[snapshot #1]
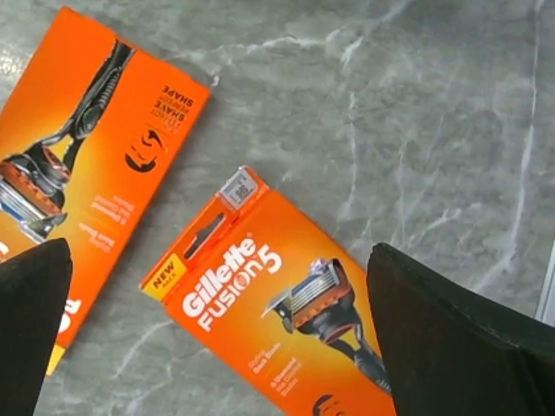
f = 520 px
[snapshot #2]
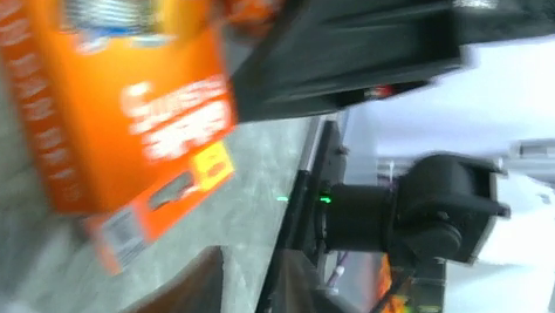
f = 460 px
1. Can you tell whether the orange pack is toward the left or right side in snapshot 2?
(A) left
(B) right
A
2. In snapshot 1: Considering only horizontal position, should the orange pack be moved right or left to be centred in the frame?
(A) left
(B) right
B
